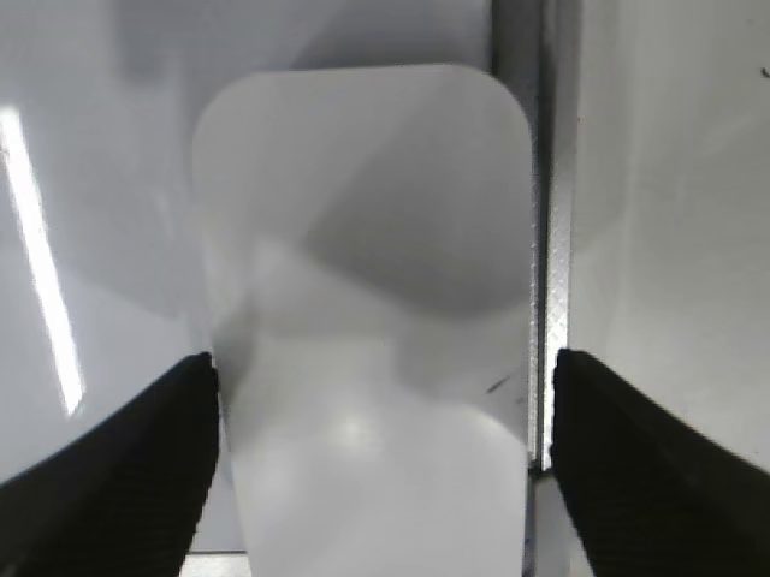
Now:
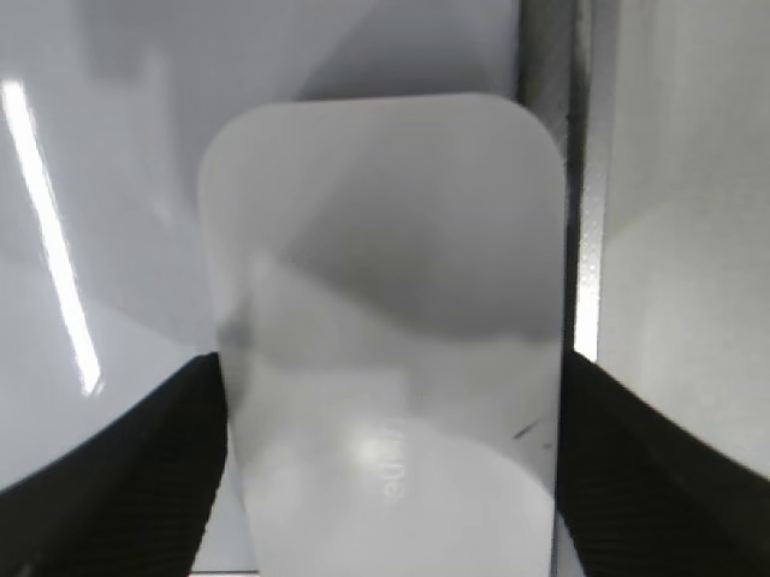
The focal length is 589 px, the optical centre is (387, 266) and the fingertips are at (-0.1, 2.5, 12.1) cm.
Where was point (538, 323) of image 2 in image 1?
[508, 287]
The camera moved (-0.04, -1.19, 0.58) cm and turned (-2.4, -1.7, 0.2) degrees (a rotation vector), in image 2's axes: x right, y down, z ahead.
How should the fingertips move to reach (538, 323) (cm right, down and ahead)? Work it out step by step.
In image 1: (508, 287)
Lens distortion: small
With the camera's turn undone = (508, 287) rotated by (2.4, 1.7, -0.2) degrees = (526, 262)
Parallax in y = 262 − 323 = -61 px
Pixels from centre = 262 − 266 = -4 px
Depth = (focal length × move down − pixels from centre × move ahead) ÷ parallax = (589 × (-1.19) − (-4) × 0.58) ÷ (-61) = (-700.91 − (-2.32)) ÷ (-61) = -698.59 ÷ (-61) = 11.5 cm
Right of the camera = (x − centre x) × depth ÷ focal length = (538 − 387) × 11.5 ÷ 589 = 2.9 cm
Down from the camera = (y − centre y) × depth ÷ focal length = (323 − 266) × 11.5 ÷ 589 = 1.1 cm
From the fingertips = (right, down, depth) − fingertips = (2.9, 1.1, 11.5) − (-0.1, 2.5, 12.1) = (3.0, -1.4, -0.6) cm
Between the fingers? maybe
